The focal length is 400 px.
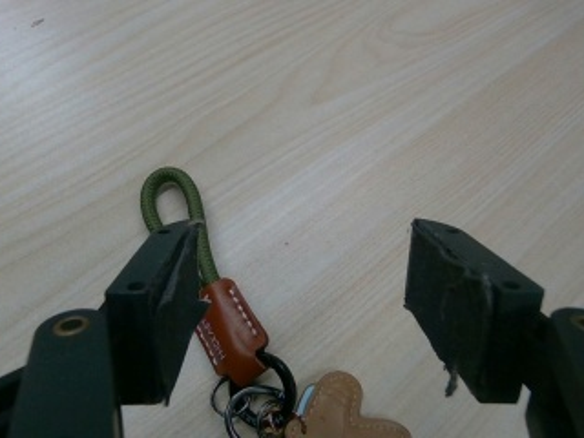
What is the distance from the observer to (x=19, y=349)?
151 mm

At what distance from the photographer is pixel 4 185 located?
18.2 centimetres

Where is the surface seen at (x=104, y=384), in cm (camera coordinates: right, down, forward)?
(-2.6, 2.3, 5.3)

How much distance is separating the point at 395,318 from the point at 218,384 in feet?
0.262

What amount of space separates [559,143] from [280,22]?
183 mm

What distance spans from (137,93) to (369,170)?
134 millimetres

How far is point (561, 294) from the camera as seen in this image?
0.623 ft

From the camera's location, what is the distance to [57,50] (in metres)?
0.224

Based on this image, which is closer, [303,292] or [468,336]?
[468,336]

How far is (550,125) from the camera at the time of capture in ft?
0.786

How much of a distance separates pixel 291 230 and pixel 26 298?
0.388ft

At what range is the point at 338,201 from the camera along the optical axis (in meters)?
0.199

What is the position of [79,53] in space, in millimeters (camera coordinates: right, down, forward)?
(-125, -97, 225)

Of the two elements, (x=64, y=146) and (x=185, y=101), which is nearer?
(x=64, y=146)

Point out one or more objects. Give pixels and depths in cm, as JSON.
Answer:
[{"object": "tan leather charm", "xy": [342, 411], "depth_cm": 15.1}]

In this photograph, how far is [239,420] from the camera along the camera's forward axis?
0.481 feet

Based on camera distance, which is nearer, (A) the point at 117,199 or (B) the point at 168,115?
(A) the point at 117,199

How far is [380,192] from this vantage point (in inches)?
8.06
